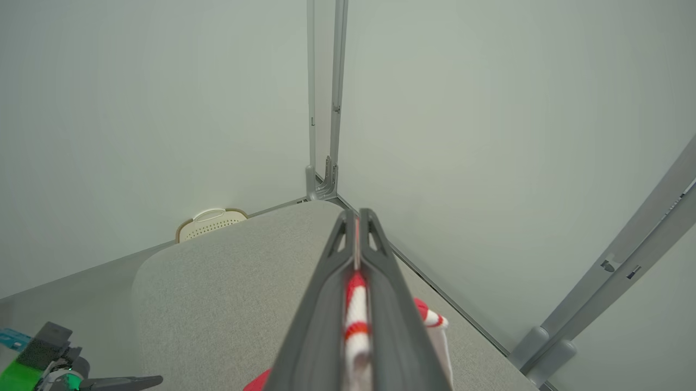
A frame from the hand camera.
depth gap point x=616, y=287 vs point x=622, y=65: 8cm
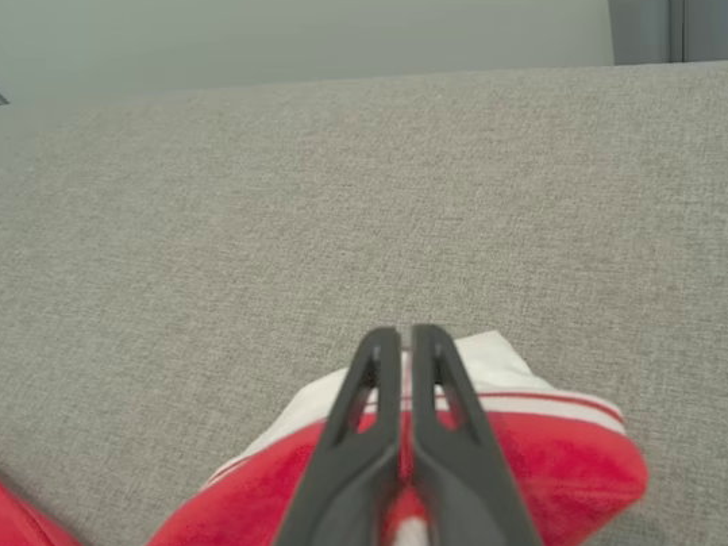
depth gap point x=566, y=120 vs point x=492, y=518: 22cm
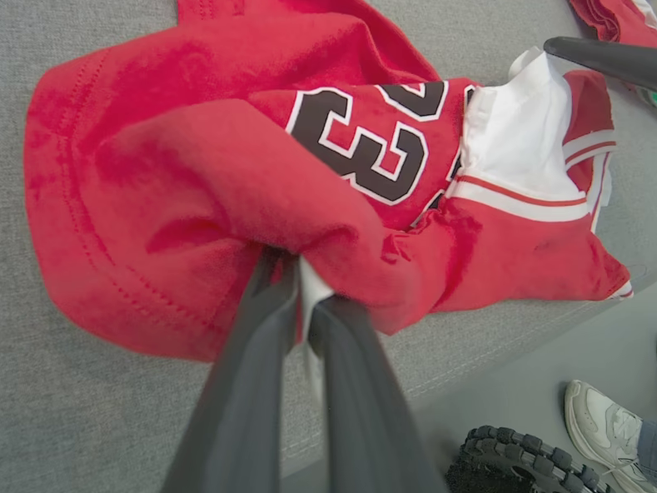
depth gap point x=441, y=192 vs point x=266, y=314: 15cm
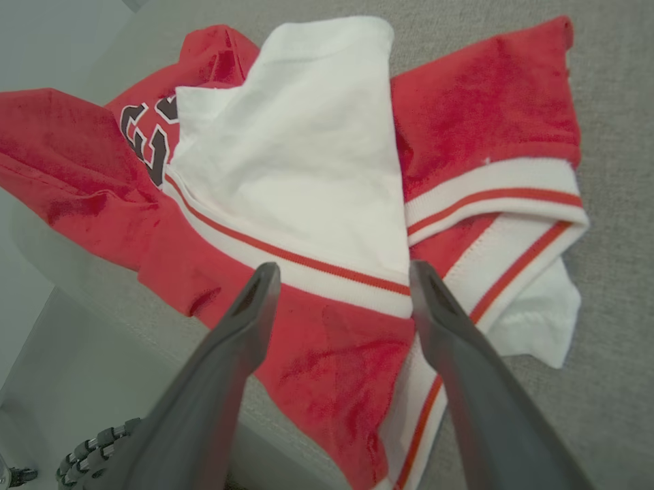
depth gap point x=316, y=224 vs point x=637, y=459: 5cm
